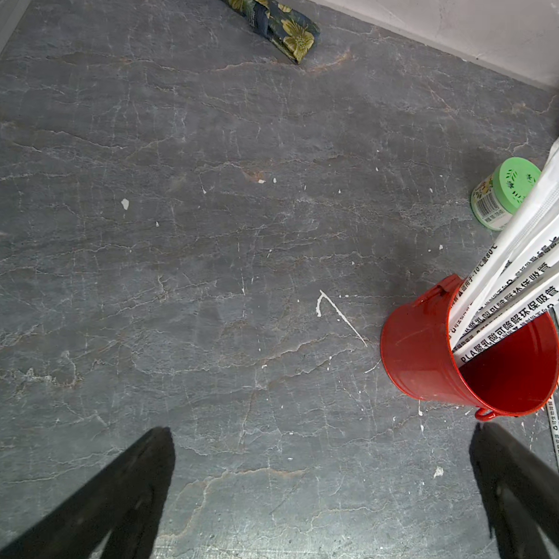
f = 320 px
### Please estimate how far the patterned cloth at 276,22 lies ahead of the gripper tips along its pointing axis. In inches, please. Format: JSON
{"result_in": 15}

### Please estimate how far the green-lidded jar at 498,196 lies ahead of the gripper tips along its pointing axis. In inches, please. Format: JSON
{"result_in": 11}

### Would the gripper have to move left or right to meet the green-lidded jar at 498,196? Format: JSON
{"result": "right"}

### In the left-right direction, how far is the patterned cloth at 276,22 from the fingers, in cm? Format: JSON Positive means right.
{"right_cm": -5}

